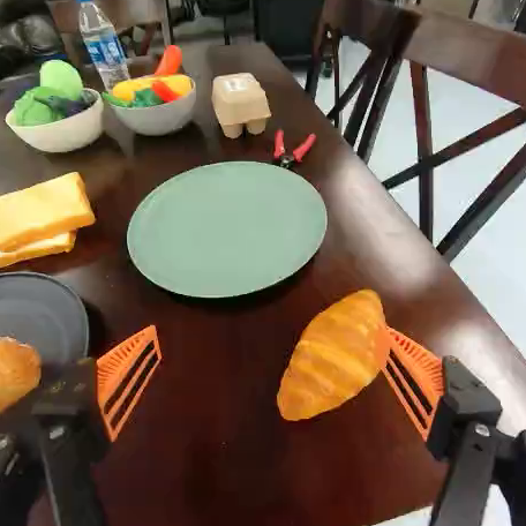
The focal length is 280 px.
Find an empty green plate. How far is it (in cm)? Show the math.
Location: (227, 233)
Edge pixels: (128, 249), (325, 210)
Size in the image = √((325 − 128)² + (249 − 210)²) = 201 px
Actual size ≈ 24.9 cm
Depth = focal length × actual size / size in the image = 280 × 24.9 / 201 = 34.7 cm
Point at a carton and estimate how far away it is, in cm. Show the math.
Location: (239, 102)
Edge pixels: (213, 109), (266, 100)
Size in the image = √((266 − 213)² + (109 − 100)²) = 54 px
Actual size ≈ 9.7 cm
Depth = focal length × actual size / size in the image = 280 × 9.7 / 54 = 50.3 cm
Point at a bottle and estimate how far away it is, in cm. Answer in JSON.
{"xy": [104, 45], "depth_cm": 51.1}
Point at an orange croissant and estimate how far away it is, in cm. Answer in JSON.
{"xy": [331, 357], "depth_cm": 21.4}
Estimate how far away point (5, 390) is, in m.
0.214
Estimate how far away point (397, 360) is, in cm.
15.4
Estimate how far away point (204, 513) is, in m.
0.191
